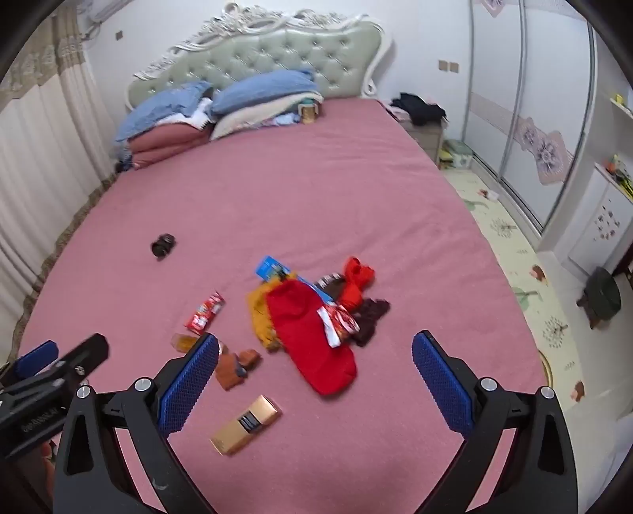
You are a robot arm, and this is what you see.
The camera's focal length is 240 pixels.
### Quick one: depth of the surface at (500, 294)?
~0.41 m

### Which has the lower depth value, the surface at (392, 197) or the surface at (202, 85)?
the surface at (392, 197)

### Depth-wise, which is further back, the surface at (411, 139) or the surface at (451, 130)?
the surface at (451, 130)

### Estimate the camera's range to the surface at (330, 371).
~0.33 m

### 1 m — is the surface at (482, 101) closer than that to the camera? Yes or no?
no

